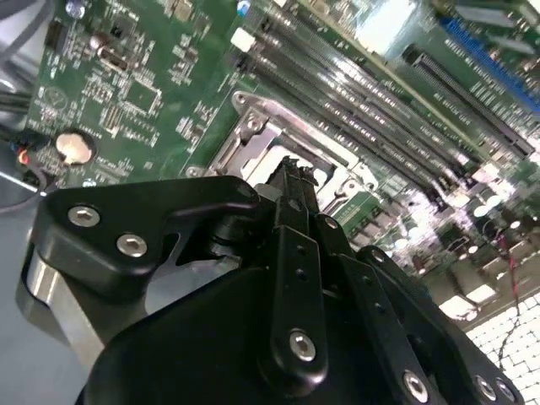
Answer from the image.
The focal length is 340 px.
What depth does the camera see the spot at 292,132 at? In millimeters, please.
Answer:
186 mm, roughly.
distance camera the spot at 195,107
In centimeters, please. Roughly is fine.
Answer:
It's about 18 cm away.
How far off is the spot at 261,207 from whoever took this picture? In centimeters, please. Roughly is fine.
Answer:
Roughly 12 cm from the viewpoint.
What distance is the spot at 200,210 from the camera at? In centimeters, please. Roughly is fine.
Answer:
It's about 9 cm away.
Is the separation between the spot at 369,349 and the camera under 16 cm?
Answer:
yes
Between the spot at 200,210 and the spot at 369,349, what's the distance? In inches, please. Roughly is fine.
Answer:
They're about 2 in apart.
